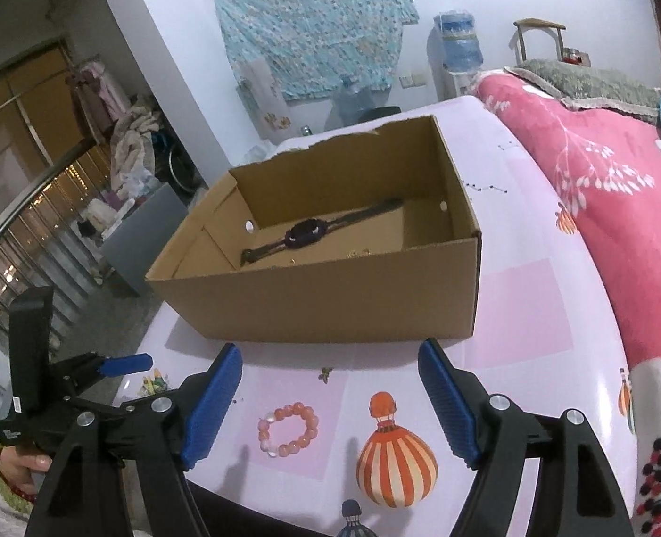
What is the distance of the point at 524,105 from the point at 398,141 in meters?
0.348

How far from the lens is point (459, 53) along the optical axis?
1243 mm

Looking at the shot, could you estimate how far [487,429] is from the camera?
6.4 cm

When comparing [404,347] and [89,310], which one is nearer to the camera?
[404,347]

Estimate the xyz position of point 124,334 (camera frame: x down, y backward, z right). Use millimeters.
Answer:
(355, -1249, -1113)

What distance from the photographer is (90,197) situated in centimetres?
184.8

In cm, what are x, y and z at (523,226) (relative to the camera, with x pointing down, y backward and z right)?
(-4.6, -26.0, 20.7)

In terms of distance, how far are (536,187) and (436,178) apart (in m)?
0.135

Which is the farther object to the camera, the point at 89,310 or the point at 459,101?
the point at 89,310

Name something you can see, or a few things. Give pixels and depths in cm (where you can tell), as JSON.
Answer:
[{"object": "dark wristwatch", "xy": [305, 234], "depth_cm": 37.7}, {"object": "grey cabinet", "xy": [142, 243], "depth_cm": 134.3}, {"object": "open cardboard box", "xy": [331, 301], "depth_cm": 20.9}, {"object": "orange bead bracelet", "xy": [290, 430]}, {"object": "pink bed", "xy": [614, 206]}]

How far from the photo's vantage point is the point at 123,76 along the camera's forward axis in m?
1.573

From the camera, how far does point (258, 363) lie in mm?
279

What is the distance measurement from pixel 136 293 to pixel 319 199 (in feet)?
5.296

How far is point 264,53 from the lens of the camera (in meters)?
1.593

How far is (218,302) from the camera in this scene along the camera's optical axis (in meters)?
0.245

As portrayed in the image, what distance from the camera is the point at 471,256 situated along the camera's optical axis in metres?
0.153

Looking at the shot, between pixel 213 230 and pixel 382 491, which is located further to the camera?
pixel 213 230

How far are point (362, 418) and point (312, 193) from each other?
298mm
